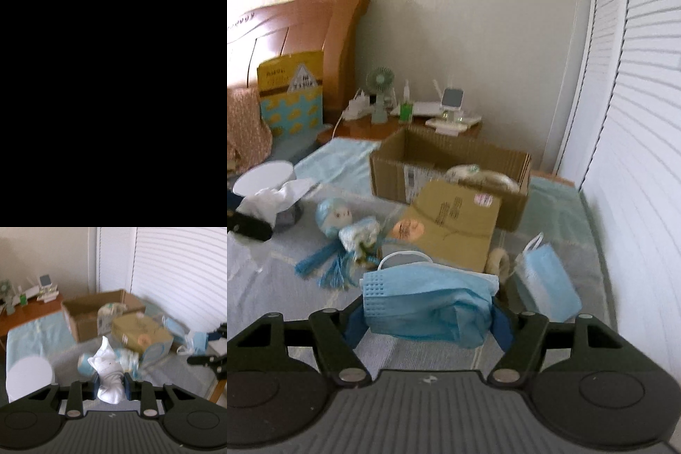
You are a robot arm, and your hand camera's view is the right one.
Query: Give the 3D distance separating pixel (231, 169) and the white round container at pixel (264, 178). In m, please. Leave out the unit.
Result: 0.509
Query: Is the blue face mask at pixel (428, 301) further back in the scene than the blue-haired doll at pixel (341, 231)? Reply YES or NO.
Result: NO
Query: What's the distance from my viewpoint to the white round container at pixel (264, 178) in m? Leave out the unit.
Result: 0.284
